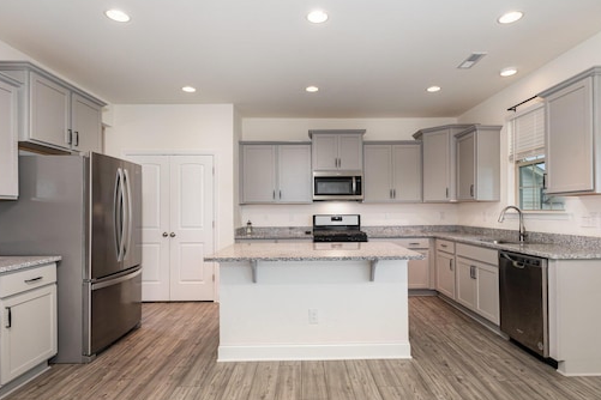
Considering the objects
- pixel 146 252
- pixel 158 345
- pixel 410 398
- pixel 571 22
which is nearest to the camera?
pixel 410 398

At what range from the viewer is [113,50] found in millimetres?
3203

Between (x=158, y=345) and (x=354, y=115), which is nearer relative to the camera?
(x=158, y=345)

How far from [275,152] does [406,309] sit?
312cm

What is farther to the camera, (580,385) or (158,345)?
(158,345)

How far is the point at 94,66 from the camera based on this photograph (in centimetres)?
355

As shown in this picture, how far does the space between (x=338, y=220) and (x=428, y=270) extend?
151 cm

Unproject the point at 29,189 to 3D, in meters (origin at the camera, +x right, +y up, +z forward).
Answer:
(-2.25, 0.08, 2.89)

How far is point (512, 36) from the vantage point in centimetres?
291

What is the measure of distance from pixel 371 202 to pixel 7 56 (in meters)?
4.50

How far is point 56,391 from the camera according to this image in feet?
8.03

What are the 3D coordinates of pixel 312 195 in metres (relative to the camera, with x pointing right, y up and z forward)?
(0.19, 0.06, 5.16)

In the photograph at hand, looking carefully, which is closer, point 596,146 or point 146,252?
point 596,146

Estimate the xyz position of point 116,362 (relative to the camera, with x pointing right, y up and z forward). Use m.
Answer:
(-1.56, -1.39, 2.90)

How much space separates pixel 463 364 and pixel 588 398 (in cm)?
79

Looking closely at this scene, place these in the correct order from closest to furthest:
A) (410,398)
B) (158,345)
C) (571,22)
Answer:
(410,398) < (571,22) < (158,345)

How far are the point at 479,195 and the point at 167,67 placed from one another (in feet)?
13.0

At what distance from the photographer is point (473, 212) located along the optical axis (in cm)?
487

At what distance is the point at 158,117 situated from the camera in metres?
4.82

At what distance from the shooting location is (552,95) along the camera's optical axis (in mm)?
2927

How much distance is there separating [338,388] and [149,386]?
4.55 ft

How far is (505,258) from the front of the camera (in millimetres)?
3083

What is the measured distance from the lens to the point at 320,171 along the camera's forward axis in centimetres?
511
